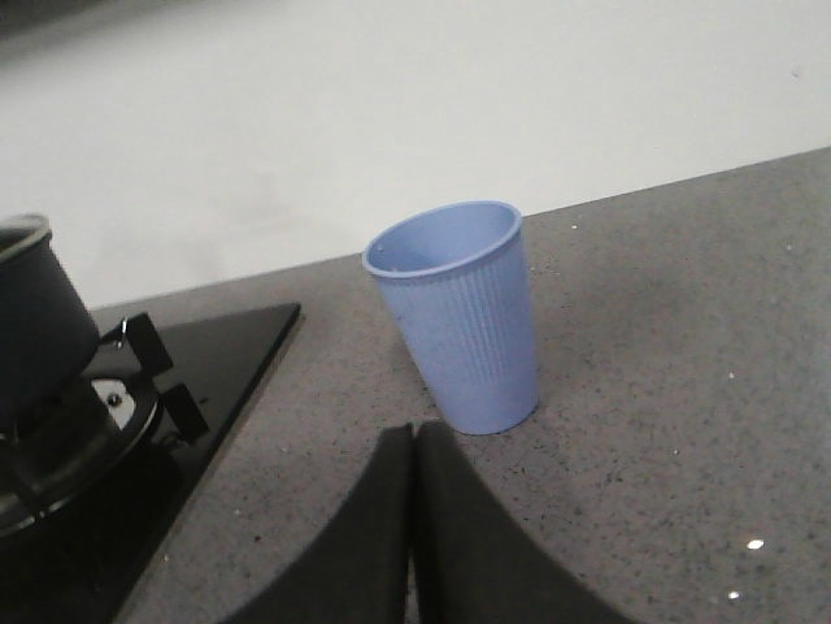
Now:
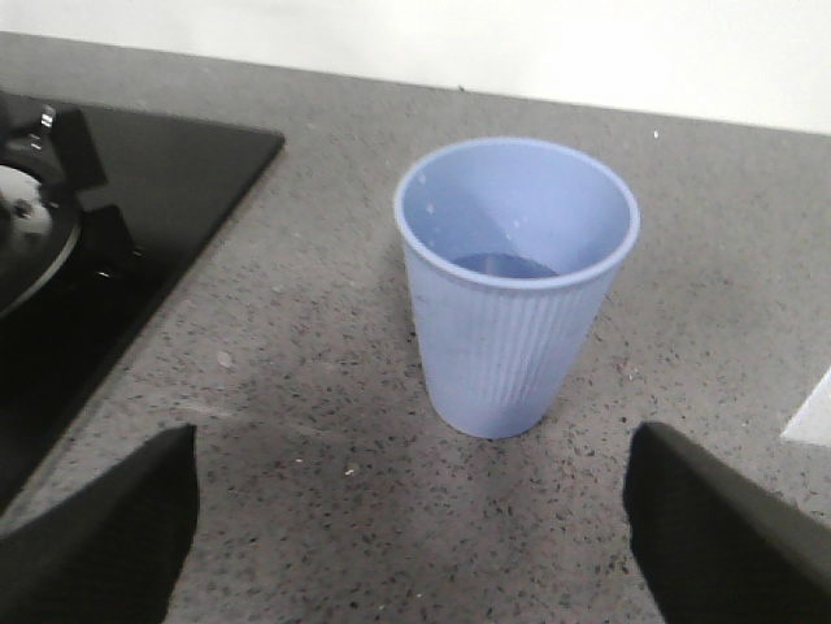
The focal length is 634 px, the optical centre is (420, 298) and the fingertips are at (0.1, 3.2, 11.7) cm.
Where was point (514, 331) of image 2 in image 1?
[464, 308]
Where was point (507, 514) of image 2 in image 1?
[521, 473]
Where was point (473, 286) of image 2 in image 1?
[421, 281]
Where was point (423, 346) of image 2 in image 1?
[420, 364]
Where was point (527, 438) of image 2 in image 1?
[527, 423]
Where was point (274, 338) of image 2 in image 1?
[319, 423]
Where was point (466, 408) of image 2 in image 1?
[466, 403]
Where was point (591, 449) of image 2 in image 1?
[577, 415]
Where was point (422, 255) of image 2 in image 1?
[384, 276]
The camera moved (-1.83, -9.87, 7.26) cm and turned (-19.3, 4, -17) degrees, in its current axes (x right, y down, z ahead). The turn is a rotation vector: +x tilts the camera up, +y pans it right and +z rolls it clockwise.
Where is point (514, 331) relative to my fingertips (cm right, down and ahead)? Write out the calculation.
Same point in image 1: (464, 308)
Lens distortion: small
With the camera's turn undone = (464, 308) rotated by (19.3, -4, 17) degrees = (449, 97)
Parallax in y = 97 - 331 = -234 px
Pixels from centre = 97 - 298 = -201 px
Depth = (focal length × move down - pixels from centre × move ahead) / parallax = (634 × (-9.87) - (-201) × 7.26) / (-234) = (-6257.58 - (-1459.26)) / (-234) = -4798.32 / (-234) = 20.5 cm
Right of the camera = (x - centre x) × depth / focal length = (514 - 420) × 20.5 / 634 = 3.0 cm
Down from the camera = (y - centre y) × depth / focal length = (331 - 298) × 20.5 / 634 = 1.1 cm
From the fingertips = (right, down, depth) - fingertips = (3.0, 1.1, 20.5) - (0.1, 3.2, 11.7) = (2.9, -2.1, 8.8) cm
Between the fingers? no
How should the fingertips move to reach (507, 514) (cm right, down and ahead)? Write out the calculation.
Same point in image 1: (521, 473)
Lens distortion: small
With the camera's turn undone = (521, 473) rotated by (19.3, -4, 17) degrees = (451, 272)
Parallax in y = 272 - 514 = -242 px
Pixels from centre = 272 - 298 = -26 px
Depth = (focal length × move down - pixels from centre × move ahead) / parallax = (634 × (-9.87) - (-26) × 7.26) / (-242) = (-6257.58 - (-188.76)) / (-242) = -6068.82 / (-242) = 25.1 cm
Right of the camera = (x - centre x) × depth / focal length = (507 - 420) × 25.1 / 634 = 3.4 cm
Down from the camera = (y - centre y) × depth / focal length = (514 - 298) × 25.1 / 634 = 8.6 cm
From the fingertips = (right, down, depth) - fingertips = (3.4, 8.6, 25.1) - (0.1, 3.2, 11.7) = (3.3, 5.4, 13.4) cm
Between the fingers? no
